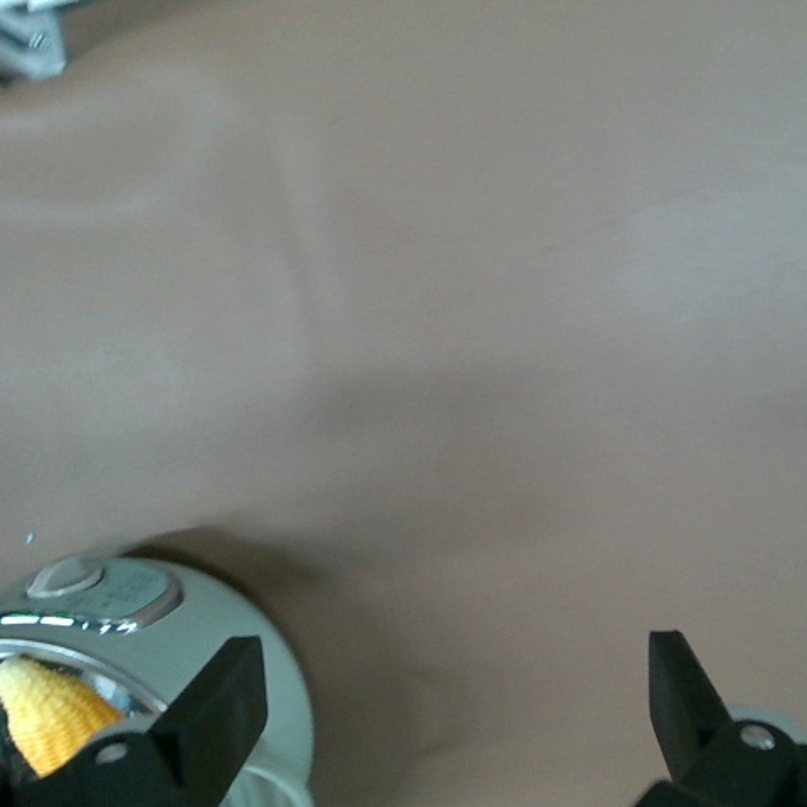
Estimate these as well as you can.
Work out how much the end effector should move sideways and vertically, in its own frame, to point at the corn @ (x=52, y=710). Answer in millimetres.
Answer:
The alignment correction needed for the corn @ (x=52, y=710) in gripper coordinates is 233 mm left and 127 mm down.
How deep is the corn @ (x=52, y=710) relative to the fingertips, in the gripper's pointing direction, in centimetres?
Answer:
Along the gripper's pointing direction, the corn @ (x=52, y=710) lies ahead of the fingertips by 17.6 cm.
